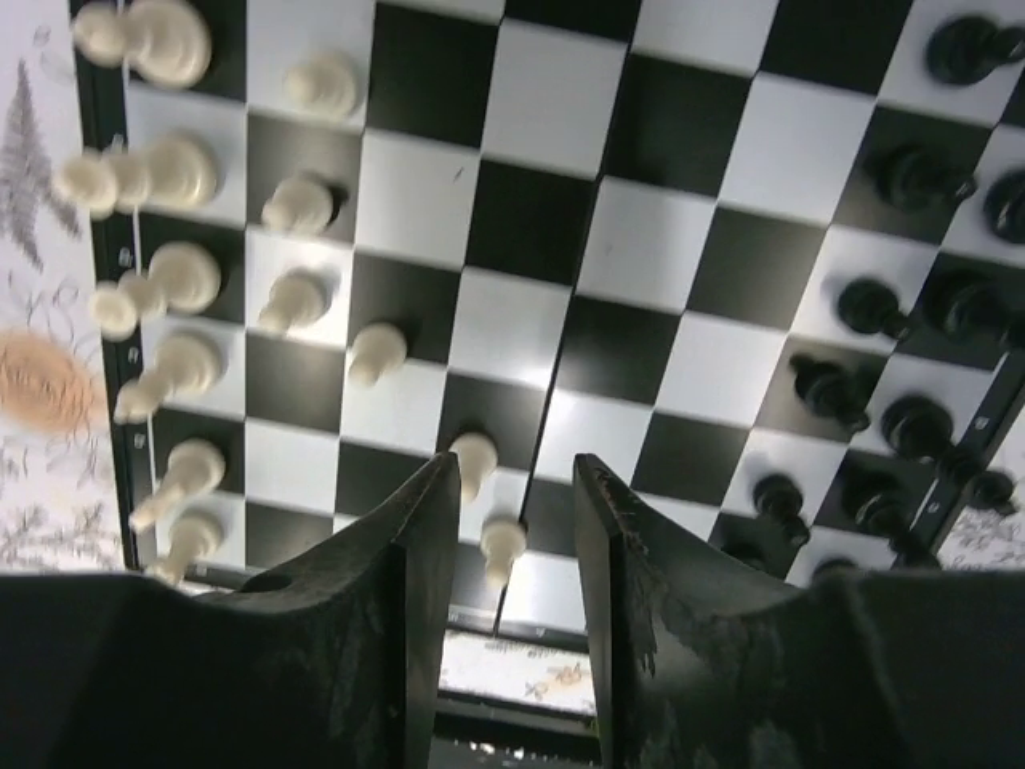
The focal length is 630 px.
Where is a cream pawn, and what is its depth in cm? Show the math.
Pixel: (503, 548)
Edges: (481, 539), (518, 557)
Apparent span = √((518 − 481)² + (557 − 539)²) = 41 px
Physical span ≈ 1.4 cm
Depth = focal length × physical span / apparent span = 630 × 1.4 / 41 = 21.5 cm
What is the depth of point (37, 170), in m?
0.19
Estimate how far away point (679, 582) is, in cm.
7.5
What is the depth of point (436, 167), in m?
0.17
